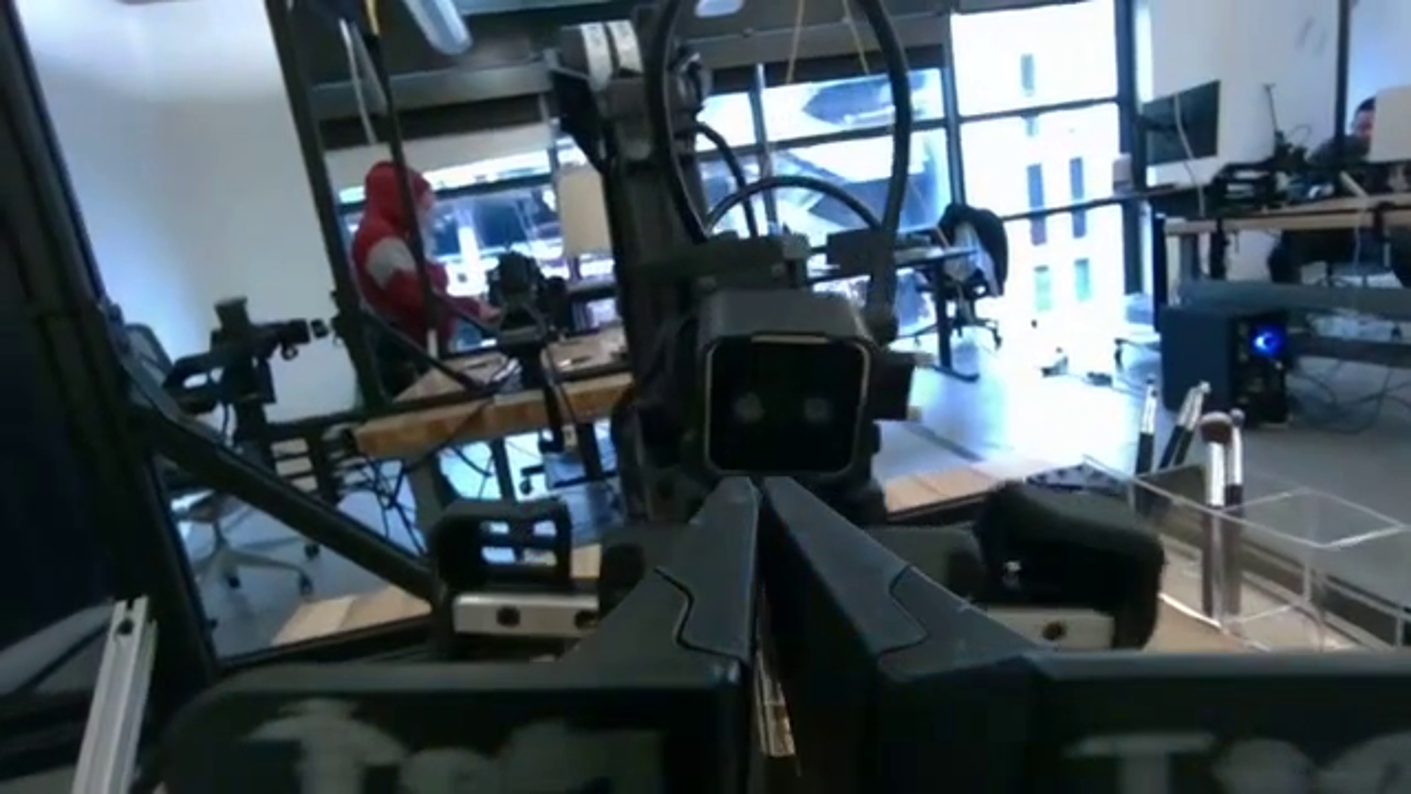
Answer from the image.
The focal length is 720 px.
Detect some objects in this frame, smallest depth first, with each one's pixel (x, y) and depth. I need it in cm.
- clear acrylic organizer: [1290, 567]; 44.0 cm
- makeup brush: [1215, 428]; 48.5 cm
- wooden desk: [587, 400]; 151.4 cm
- wooden desk: [1332, 212]; 260.3 cm
- black computer tower: [1240, 353]; 279.9 cm
- computer monitor: [1182, 126]; 349.2 cm
- black office chair: [979, 276]; 477.9 cm

